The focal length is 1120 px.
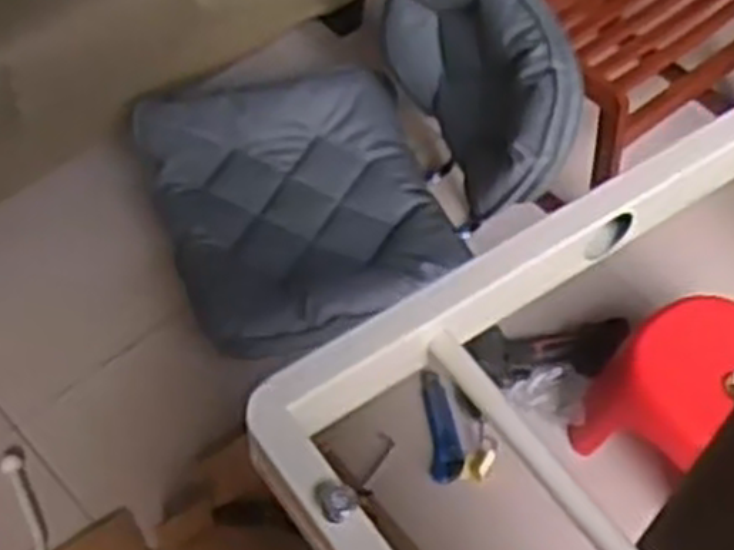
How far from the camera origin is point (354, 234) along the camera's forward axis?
1.656 metres

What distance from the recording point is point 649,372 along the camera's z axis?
1407mm

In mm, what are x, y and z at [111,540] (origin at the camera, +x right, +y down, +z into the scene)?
(-324, 337, 1417)

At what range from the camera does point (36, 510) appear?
1429 mm

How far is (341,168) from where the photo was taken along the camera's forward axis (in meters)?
1.690

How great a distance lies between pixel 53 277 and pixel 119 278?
0.302 ft

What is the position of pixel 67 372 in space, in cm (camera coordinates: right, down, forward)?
(-41.3, 13.5, 154.7)

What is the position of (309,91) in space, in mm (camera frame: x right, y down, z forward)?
(-86, -275, 1697)

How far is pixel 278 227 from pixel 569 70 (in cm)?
47.7

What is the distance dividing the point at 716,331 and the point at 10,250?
96.1 centimetres

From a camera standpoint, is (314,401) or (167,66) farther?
(167,66)

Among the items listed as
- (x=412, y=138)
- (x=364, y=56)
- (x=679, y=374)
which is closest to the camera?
(x=679, y=374)

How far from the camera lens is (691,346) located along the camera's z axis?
139.4 cm

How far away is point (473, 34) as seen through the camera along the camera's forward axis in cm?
153.3

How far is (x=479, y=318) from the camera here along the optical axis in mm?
430

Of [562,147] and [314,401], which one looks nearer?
[314,401]

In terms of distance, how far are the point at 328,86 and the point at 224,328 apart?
0.465m

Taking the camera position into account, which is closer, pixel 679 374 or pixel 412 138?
pixel 679 374

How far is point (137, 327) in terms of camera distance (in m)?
1.602

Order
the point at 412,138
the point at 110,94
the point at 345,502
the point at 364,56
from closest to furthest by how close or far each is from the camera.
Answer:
the point at 345,502 < the point at 110,94 < the point at 412,138 < the point at 364,56

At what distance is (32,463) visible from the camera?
1456 millimetres

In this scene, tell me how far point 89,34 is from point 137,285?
1.159ft

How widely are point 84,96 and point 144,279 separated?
0.270 meters
